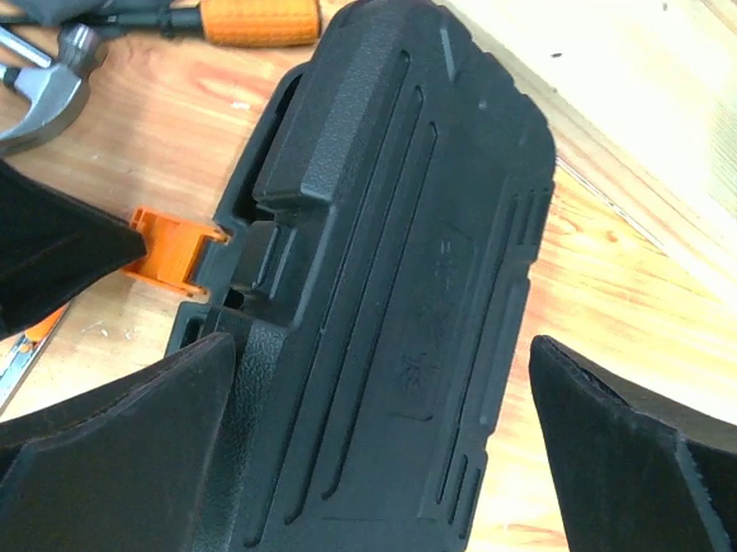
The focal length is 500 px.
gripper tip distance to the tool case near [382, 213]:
0.053 m.
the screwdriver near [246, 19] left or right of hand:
Left.
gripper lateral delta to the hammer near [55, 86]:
Left: 0.162 m.
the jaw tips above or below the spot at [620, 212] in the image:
Below.
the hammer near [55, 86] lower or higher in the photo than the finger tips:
Higher.
